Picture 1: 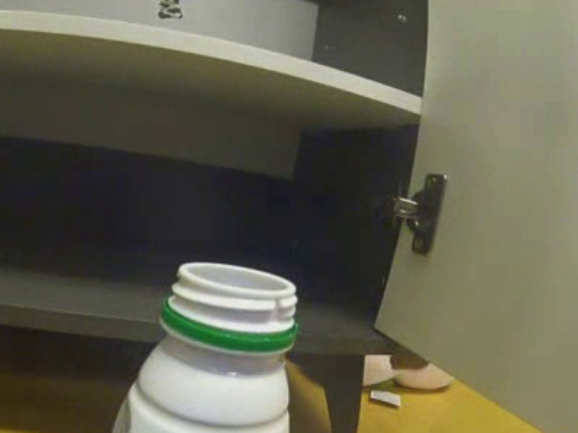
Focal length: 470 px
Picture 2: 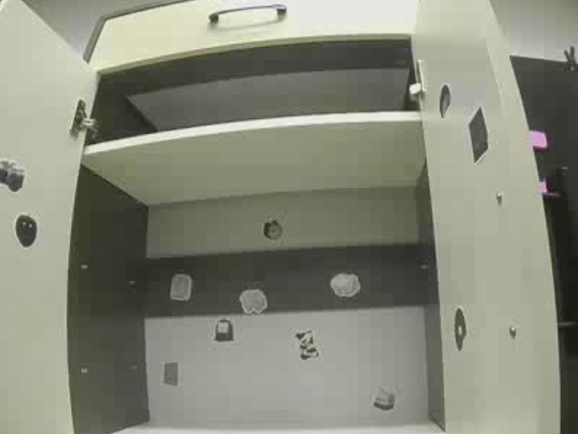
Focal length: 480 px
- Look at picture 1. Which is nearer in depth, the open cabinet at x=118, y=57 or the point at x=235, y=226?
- The open cabinet at x=118, y=57.
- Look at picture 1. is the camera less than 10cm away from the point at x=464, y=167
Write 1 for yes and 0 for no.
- 0
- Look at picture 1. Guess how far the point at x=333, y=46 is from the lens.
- 54.4cm.
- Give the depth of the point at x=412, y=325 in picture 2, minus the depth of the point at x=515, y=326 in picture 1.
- 54.0cm.
